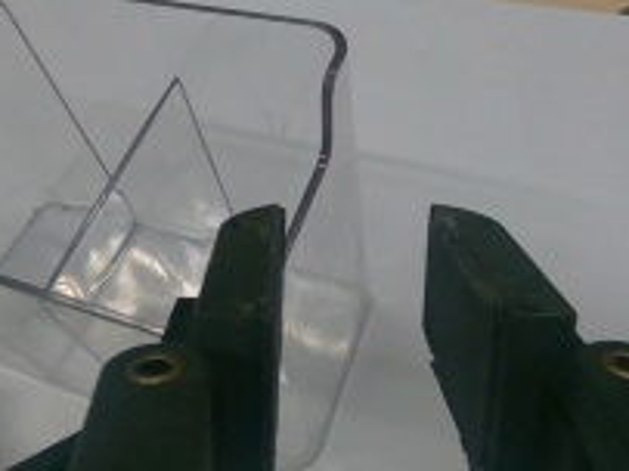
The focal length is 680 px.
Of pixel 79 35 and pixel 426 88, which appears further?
pixel 426 88

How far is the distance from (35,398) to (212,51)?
0.12 meters

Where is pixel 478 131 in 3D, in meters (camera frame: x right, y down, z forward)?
(0.057, -0.036, 0.234)

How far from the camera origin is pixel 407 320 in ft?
0.65

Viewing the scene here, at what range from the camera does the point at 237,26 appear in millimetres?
135

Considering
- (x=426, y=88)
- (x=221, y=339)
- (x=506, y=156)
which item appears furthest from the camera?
(x=426, y=88)

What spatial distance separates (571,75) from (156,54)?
15.8 centimetres

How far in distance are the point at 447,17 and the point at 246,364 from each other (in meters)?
0.23

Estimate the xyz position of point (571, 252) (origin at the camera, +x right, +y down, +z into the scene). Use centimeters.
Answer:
(7.7, 0.5, 20.4)

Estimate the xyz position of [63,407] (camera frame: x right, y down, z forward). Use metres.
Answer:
(-0.074, 0.051, 0.198)

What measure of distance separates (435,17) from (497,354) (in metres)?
0.22

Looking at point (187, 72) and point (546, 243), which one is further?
point (546, 243)

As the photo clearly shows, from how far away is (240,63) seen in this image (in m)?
0.14

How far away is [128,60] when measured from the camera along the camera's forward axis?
0.507 feet

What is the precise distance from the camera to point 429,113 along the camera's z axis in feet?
0.79

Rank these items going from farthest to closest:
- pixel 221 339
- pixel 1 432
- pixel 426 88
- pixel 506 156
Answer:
pixel 426 88 → pixel 506 156 → pixel 1 432 → pixel 221 339

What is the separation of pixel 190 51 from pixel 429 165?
4.21 inches

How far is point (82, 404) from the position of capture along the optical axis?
198mm

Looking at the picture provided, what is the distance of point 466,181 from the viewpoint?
224 millimetres

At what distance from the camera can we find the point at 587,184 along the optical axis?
21.6 cm

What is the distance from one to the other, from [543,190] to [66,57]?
14.8cm

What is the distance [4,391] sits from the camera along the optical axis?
0.20m

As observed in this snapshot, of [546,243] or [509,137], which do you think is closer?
[546,243]
